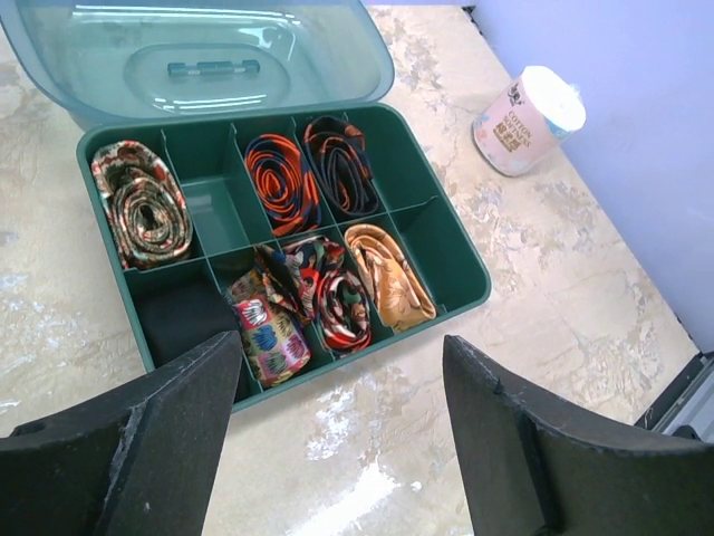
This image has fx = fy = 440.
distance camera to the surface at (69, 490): 2.4 in
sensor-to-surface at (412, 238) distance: 19.3 in
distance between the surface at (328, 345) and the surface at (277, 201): 5.5 in
